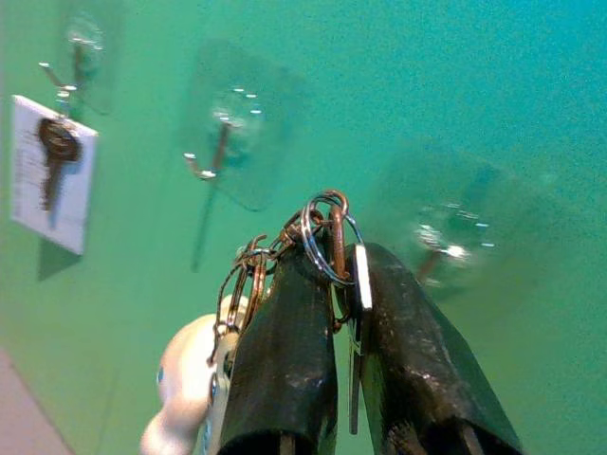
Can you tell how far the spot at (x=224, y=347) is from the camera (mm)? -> 105 millimetres, roughly.
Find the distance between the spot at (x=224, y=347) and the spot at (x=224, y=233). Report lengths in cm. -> Roughly 7.2 centimetres in a straight line.
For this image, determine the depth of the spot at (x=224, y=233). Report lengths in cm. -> The depth is 17.0 centimetres.
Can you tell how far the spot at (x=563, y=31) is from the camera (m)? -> The spot at (x=563, y=31) sits about 0.095 metres away.
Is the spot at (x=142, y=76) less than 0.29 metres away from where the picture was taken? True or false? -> true
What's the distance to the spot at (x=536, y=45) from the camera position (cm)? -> It's 9.9 centimetres away.
